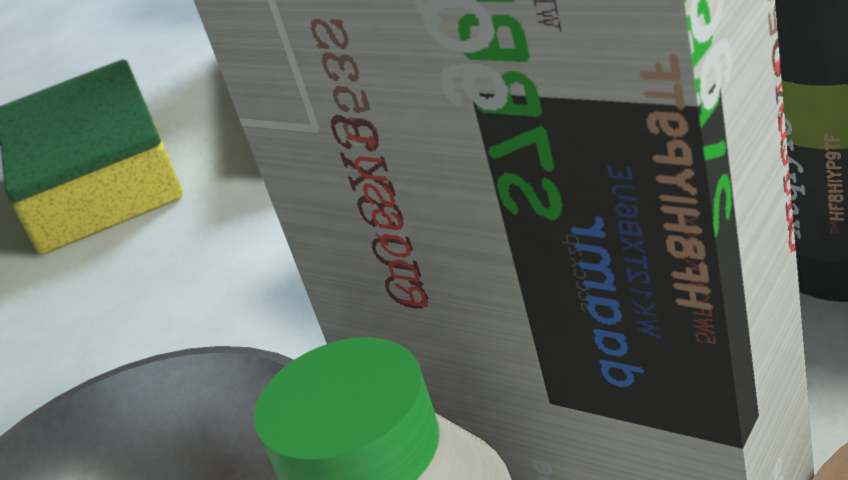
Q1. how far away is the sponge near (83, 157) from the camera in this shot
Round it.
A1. 47 cm from the camera.

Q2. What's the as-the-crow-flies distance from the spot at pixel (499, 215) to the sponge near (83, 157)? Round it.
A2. About 30 cm apart.

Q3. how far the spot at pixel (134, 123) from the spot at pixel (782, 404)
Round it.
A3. Close to 33 cm.

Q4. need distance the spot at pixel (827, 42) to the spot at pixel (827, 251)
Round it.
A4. It's about 7 cm.

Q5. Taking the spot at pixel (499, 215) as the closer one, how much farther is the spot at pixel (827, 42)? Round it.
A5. Roughly 8 cm farther from the camera.

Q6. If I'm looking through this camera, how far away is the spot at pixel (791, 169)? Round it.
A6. The camera is 31 cm from the spot at pixel (791, 169).

